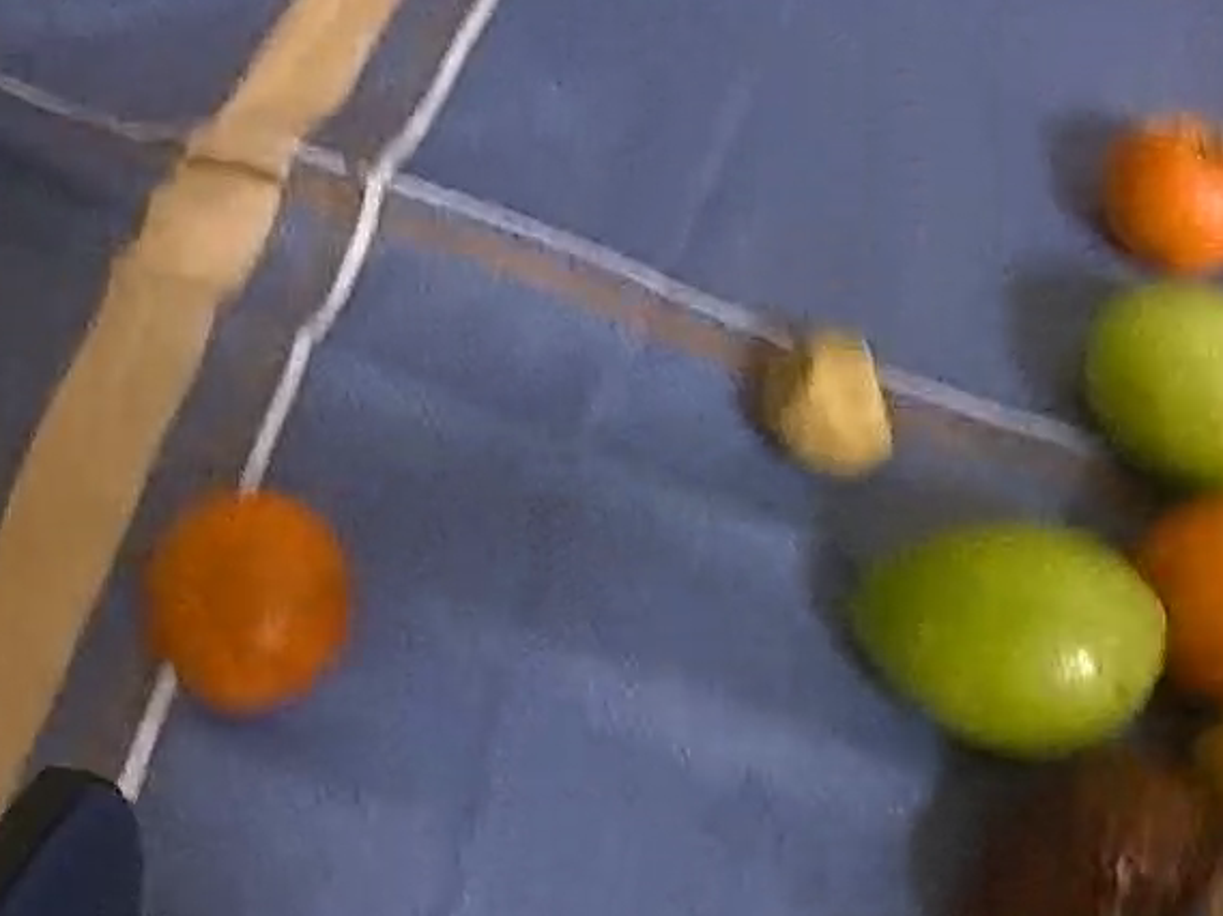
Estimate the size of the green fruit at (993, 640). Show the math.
Physical size ≈ 5.2 cm
Edge pixels: (858, 640), (1163, 640)
Size in pixels = 1163 - 858 = 305 px
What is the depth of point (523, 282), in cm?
26.5
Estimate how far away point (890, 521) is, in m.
0.245
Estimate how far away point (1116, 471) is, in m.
0.254
